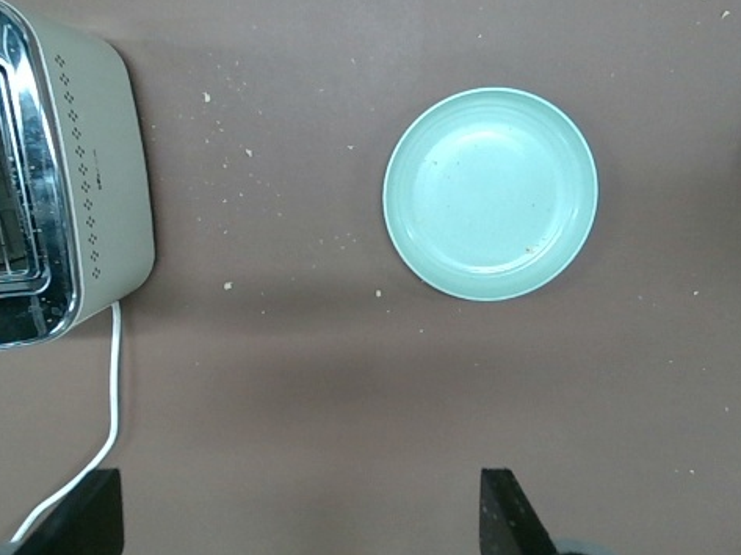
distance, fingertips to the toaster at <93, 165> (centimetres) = 38
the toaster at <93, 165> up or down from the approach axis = up
